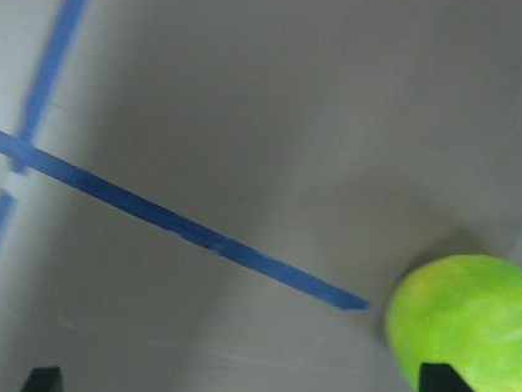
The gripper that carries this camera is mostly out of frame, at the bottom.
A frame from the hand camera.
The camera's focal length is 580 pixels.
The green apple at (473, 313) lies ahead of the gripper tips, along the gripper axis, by 8.6 centimeters.
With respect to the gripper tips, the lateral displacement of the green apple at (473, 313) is 10.6 centimeters to the right.
